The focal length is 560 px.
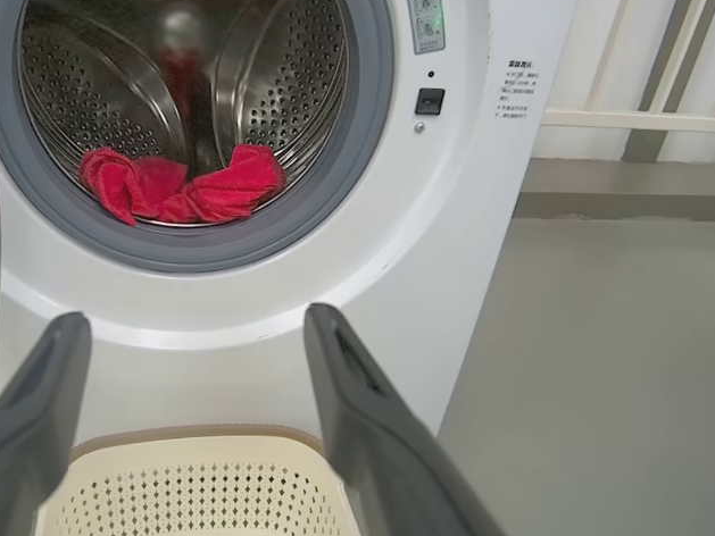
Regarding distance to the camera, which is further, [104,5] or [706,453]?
[706,453]

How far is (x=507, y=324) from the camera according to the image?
98.7 cm

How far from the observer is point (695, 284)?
119.9cm

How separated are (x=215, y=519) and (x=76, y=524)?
0.14m

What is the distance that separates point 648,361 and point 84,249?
0.85 metres

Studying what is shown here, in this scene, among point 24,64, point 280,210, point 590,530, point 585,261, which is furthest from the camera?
point 585,261

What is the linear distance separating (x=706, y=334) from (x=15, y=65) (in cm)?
109.7

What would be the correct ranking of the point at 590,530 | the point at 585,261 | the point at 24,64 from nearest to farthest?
the point at 24,64
the point at 590,530
the point at 585,261

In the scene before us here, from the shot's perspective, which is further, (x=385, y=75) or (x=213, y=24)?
(x=213, y=24)

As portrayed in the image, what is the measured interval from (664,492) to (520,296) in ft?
1.25

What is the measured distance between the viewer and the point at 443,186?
1.593 feet

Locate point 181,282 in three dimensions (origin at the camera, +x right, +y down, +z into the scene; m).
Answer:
(-0.156, 0.015, 0.481)

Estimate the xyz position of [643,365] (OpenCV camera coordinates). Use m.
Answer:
(0.414, 0.142, 0.960)

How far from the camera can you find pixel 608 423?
839 millimetres

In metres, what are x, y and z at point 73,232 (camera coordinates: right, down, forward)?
(-0.231, -0.027, 0.419)

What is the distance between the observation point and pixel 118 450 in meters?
0.50

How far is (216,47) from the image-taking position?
2.028ft

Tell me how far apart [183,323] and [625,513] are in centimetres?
54.4

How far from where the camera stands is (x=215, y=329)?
1.693 feet

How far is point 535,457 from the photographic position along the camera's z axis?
0.76 metres

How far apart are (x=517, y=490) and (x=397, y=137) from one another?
1.505 feet

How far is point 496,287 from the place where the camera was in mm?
1075

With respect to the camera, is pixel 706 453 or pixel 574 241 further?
pixel 574 241
